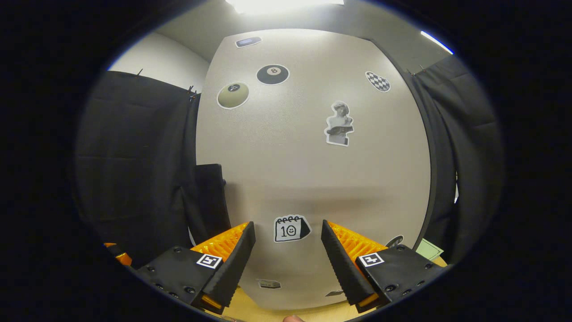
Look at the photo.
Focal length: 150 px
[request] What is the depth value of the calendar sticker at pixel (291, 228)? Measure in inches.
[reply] 5.7
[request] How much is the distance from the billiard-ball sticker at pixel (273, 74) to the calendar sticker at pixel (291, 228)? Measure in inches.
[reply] 8.1
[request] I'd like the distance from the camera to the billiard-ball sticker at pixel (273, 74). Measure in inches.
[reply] 5.6
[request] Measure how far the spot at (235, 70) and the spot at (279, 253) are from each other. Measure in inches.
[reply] 10.6
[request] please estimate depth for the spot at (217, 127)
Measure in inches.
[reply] 5.5
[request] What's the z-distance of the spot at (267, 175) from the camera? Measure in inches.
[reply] 5.6
